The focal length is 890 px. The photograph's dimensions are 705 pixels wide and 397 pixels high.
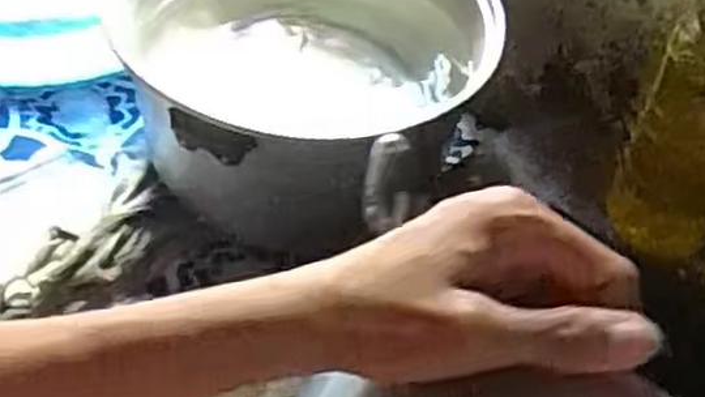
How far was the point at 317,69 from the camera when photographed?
2.344 feet

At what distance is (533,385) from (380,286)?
3.24 inches

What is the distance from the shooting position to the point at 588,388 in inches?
12.49

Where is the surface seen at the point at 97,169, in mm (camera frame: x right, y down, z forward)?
(-194, -23, 696)

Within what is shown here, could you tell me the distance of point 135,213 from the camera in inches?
25.90

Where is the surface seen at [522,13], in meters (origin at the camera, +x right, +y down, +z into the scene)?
(0.135, -0.146, 0.698)

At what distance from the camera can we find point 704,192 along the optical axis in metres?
0.625

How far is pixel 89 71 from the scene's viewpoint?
763 mm

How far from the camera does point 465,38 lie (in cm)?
71.8

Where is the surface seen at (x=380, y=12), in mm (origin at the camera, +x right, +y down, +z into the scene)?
(24, -156, 749)

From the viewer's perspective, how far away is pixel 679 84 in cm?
53.5

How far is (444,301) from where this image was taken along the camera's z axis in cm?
27.1

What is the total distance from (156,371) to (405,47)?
49.0cm

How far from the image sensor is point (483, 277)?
277 millimetres

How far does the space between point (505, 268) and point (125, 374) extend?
13.3cm

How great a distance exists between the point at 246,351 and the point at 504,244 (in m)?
0.095
